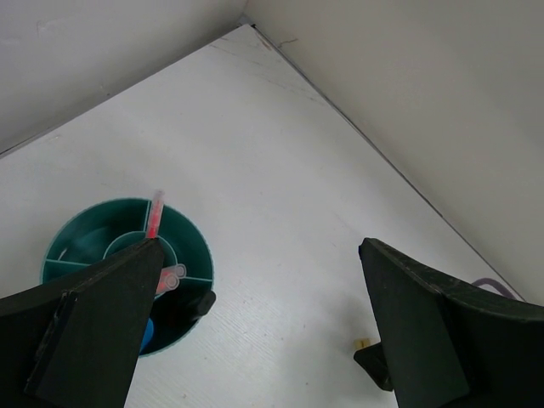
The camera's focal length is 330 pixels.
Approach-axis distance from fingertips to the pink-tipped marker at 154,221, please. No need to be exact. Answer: 9 cm.
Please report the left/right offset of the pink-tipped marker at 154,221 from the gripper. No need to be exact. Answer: 9 cm to the left.
